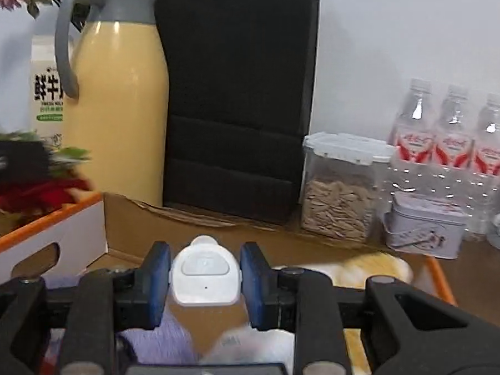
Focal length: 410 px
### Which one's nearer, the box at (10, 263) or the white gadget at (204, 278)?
That's the white gadget.

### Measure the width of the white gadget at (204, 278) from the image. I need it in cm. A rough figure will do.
That'd be about 2 cm.

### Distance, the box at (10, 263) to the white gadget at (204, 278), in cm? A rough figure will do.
Straight line: 22 cm.

